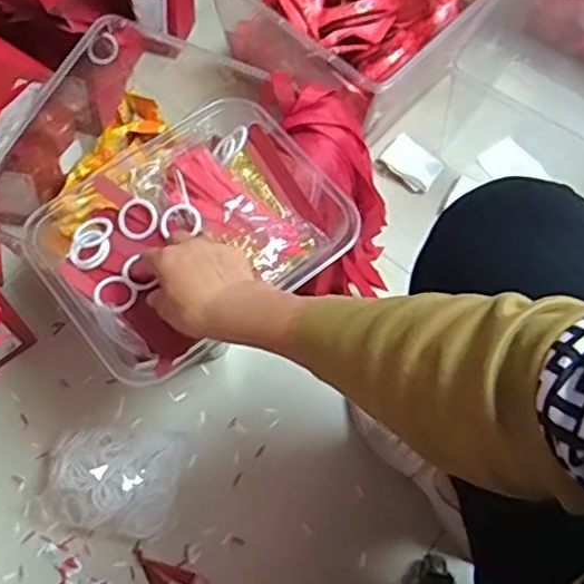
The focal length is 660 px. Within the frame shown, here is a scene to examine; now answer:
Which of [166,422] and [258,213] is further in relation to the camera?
[166,422]

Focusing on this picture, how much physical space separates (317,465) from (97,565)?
0.262m

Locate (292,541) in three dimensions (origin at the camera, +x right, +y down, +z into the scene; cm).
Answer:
(0.1, 27.8, 73.3)

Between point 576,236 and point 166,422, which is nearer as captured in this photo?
point 576,236

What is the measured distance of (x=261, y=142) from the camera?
653 mm

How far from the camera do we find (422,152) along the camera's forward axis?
95.6 cm

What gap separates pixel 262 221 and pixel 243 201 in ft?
0.088

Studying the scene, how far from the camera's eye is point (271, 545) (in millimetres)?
729

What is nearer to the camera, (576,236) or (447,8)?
(576,236)

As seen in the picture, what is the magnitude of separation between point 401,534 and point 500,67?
0.708 m

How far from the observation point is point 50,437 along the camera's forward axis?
764mm

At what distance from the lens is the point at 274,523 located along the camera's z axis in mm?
736

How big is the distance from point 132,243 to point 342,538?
1.310 ft

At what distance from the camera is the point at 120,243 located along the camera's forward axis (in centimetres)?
60.8

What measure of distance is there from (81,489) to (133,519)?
65mm

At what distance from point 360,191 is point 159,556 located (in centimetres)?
45.6

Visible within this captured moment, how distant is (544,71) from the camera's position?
3.332 ft

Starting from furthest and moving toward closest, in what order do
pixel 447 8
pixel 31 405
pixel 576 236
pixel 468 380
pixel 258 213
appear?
pixel 447 8 > pixel 31 405 > pixel 258 213 > pixel 576 236 > pixel 468 380

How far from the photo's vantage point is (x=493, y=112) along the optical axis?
944 mm

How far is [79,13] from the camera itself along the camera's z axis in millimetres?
740

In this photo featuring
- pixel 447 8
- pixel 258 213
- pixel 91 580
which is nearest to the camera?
pixel 258 213

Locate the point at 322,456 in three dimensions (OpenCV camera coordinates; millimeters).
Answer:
(35, 188, 755)

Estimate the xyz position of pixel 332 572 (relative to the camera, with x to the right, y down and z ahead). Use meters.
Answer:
(0.045, 0.308, 0.723)
